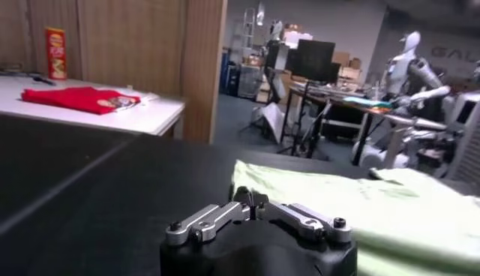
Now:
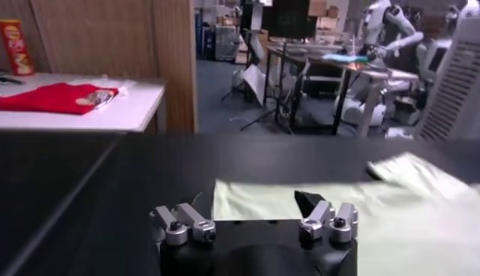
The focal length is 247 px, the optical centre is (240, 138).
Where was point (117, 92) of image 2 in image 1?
[138, 101]
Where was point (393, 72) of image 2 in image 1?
[418, 119]
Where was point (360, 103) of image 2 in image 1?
[380, 151]
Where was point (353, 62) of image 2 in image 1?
[376, 106]
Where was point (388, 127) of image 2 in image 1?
hidden
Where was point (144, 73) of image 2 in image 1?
[168, 92]
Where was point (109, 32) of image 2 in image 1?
[142, 50]
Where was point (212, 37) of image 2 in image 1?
[237, 74]
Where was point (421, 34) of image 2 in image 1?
[447, 87]
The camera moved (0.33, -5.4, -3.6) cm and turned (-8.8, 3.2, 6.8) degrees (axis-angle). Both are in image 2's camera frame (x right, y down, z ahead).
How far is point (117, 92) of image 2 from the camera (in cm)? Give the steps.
Match in image 1: (138, 101)
Lens distortion: small
With the camera's turn undone = (138, 101) rotated by (8.8, -3.2, -6.8) degrees = (112, 74)
Disparity in y = 74 - 92 = -18 px
Pixels from centre = 74 - 138 = -64 px
Depth = (focal length * move down - pixels from centre * move ahead) / disparity = (247 * (-5.4) - (-64) * (-3.6)) / (-18) = (-1333.8 - 230.4) / (-18) = -1564.2 / (-18) = 86.9 cm
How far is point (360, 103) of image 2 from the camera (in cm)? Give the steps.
Match in image 1: (380, 151)
Lens distortion: small
With the camera's turn undone = (380, 151) rotated by (8.8, -3.2, -6.8) degrees = (362, 98)
Disparity in y = 98 - 103 = -5 px, too small to triangulate
Depth by eye ≈ 277.6 cm
